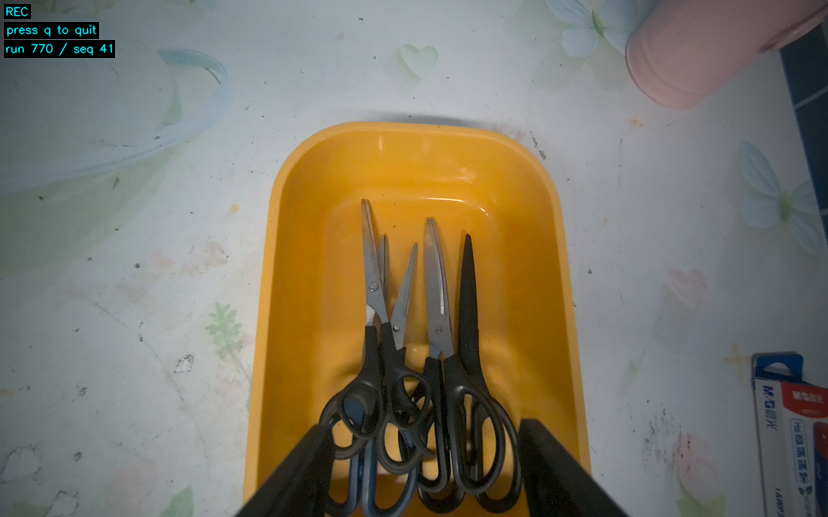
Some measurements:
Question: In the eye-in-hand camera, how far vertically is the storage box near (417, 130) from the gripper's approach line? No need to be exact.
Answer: up: 78 millimetres

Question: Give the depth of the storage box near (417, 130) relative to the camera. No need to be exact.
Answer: ~180 millimetres

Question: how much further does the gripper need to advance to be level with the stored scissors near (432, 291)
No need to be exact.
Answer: ~121 millimetres

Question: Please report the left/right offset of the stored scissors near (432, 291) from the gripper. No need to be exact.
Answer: right: 10 millimetres

